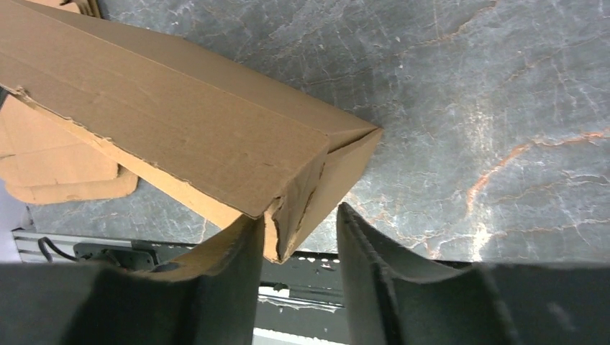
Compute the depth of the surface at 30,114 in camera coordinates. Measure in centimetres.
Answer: 50.3
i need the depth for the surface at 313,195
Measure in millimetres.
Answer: 161
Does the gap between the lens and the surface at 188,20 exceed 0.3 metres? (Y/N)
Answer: Y
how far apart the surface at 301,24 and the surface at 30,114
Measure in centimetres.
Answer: 48.6
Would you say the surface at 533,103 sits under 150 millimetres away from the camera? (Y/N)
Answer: N
